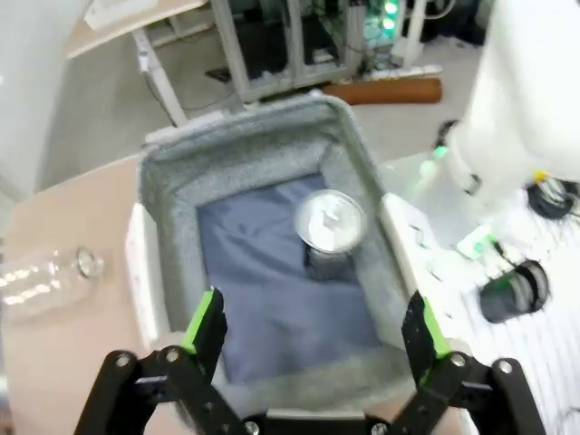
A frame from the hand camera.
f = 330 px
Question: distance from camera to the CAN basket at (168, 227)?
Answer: 345 millimeters

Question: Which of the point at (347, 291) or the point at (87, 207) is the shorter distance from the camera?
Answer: the point at (347, 291)

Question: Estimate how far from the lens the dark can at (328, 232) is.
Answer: 253 millimeters

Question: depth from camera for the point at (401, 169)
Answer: 537 millimeters

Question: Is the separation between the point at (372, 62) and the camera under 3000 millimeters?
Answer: yes

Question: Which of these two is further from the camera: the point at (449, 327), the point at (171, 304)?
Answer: the point at (171, 304)

